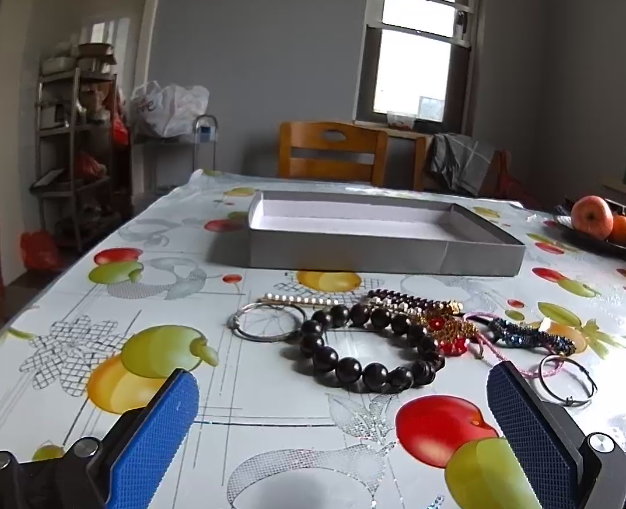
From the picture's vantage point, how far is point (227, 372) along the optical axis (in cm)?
18.8

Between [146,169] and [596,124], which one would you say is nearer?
[596,124]

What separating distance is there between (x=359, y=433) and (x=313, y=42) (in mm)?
1506

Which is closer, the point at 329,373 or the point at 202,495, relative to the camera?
the point at 202,495

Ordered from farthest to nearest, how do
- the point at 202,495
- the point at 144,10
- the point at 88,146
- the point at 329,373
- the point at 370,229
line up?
the point at 88,146 > the point at 144,10 > the point at 370,229 > the point at 329,373 > the point at 202,495

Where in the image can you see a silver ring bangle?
(265, 323)

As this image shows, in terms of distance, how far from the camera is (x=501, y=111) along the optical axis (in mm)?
1395

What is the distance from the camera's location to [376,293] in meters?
0.287

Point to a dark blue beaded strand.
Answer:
(534,337)

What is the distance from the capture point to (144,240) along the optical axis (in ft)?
1.235

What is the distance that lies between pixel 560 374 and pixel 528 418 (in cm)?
16.6

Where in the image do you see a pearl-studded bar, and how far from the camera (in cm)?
(300, 300), 26.9 cm

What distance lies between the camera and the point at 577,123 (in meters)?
1.116

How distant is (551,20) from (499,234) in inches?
63.53

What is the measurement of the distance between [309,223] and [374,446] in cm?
35.5

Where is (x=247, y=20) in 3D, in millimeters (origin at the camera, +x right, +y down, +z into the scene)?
(-293, -976, 1260)

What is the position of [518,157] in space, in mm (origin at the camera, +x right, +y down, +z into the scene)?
(964, -474, 1461)

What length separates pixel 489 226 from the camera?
16.70 inches

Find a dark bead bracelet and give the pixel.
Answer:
(370,351)

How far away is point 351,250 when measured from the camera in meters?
0.324

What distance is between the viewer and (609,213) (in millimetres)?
484

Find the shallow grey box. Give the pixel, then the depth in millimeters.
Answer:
(379, 255), 329 millimeters
